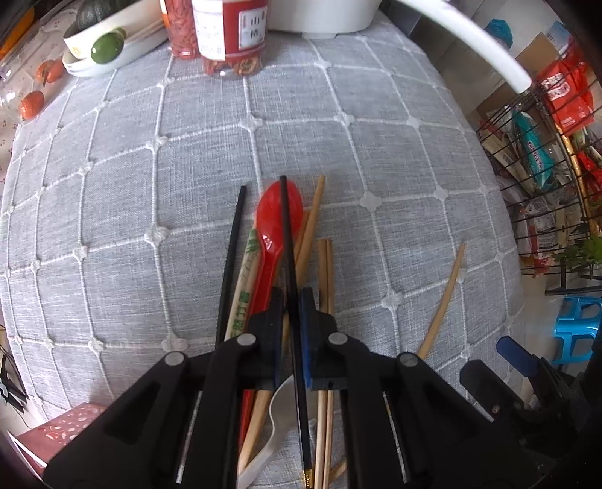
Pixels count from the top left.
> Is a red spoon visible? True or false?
true
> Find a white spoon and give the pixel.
(282, 406)
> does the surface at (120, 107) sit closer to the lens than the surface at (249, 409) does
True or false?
false
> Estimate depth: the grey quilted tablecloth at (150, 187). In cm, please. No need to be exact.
13
